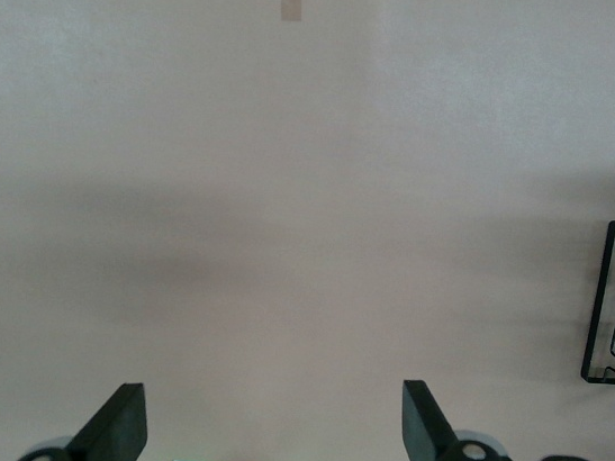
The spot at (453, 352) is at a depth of 0.599 m.
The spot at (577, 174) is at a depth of 0.543 m.
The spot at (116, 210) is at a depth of 0.560 m.
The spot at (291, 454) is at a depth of 0.636 m.
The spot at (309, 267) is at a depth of 0.575 m.
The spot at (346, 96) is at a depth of 0.526 m.
